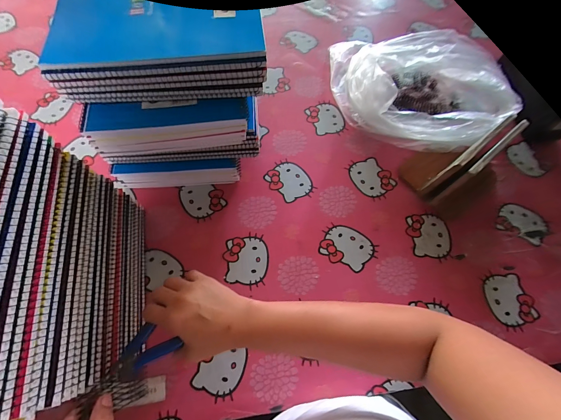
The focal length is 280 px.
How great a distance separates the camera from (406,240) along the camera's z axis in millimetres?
482

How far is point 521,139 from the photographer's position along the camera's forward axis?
0.561 meters

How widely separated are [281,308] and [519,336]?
0.387 metres

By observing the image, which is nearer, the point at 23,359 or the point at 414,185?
the point at 23,359

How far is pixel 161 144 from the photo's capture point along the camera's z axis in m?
0.413

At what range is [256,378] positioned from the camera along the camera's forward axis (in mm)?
401

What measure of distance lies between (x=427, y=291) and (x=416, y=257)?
5.6cm

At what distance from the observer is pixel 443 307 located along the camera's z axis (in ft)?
1.447

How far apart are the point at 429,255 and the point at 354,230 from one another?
134 mm

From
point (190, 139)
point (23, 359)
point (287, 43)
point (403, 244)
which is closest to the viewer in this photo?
point (23, 359)

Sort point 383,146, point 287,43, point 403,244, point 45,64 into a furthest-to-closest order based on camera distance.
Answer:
point 287,43 > point 383,146 > point 403,244 > point 45,64

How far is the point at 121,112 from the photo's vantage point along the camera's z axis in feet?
1.198

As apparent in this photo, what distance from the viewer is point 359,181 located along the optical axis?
0.527m

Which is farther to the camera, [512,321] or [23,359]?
[512,321]

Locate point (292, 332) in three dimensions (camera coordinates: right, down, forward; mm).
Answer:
(13, 135, 308)

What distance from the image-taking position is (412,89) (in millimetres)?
609

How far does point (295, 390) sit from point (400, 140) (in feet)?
1.532

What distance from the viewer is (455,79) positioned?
57.3cm

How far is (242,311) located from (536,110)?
69.0 centimetres

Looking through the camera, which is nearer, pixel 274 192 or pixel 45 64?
pixel 45 64

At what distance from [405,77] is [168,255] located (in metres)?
0.622

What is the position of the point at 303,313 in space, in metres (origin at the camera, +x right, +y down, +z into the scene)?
(0.025, 0.116, 0.313)

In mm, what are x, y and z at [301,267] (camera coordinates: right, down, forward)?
(34, 96, 463)
